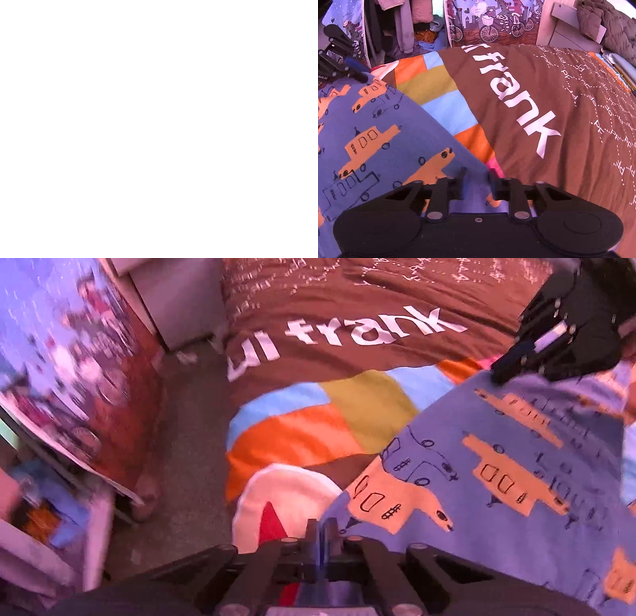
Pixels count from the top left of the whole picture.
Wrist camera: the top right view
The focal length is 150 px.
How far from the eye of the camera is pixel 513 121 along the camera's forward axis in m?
0.203

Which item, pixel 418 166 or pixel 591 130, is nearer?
pixel 418 166

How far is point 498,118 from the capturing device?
0.202 m

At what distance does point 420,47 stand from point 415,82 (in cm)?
68.1

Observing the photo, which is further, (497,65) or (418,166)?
(497,65)

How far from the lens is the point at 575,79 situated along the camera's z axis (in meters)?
0.299

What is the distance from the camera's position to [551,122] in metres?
0.212

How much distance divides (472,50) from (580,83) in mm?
275

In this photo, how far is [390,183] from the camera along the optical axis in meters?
0.133

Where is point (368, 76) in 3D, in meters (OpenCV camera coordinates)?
(-0.188, -0.105, 0.187)

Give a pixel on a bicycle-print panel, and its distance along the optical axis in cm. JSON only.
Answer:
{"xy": [492, 22], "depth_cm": 57.9}

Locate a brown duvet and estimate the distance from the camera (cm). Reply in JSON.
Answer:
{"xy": [546, 99], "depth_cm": 23.5}

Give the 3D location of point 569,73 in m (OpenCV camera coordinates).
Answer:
(0.233, -0.163, 0.305)

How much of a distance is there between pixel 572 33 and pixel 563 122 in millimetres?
986

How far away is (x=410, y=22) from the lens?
0.499m

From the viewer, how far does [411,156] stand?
15.5cm

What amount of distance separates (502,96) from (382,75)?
0.208 metres

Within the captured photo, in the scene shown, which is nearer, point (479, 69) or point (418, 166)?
point (418, 166)

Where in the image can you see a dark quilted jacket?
(606,22)

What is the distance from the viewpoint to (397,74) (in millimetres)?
208
